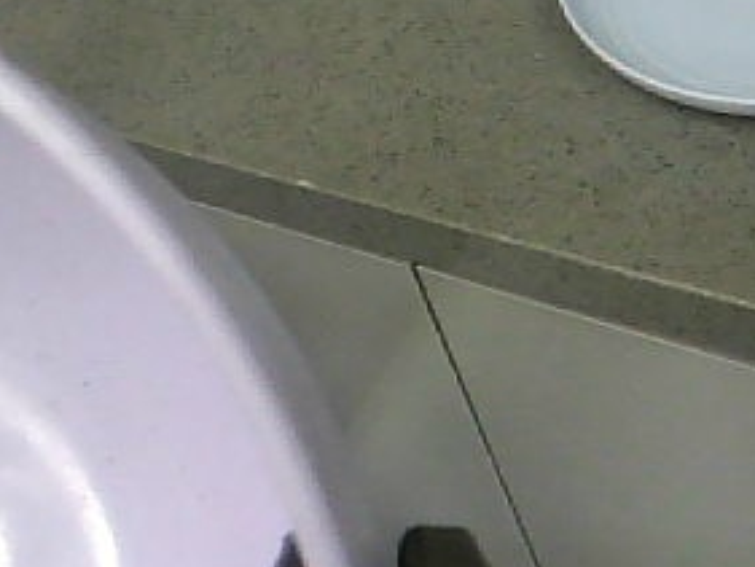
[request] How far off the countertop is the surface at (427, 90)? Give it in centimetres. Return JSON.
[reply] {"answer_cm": 0.0}
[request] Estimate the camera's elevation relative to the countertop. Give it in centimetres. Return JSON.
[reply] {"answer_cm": 44.4}
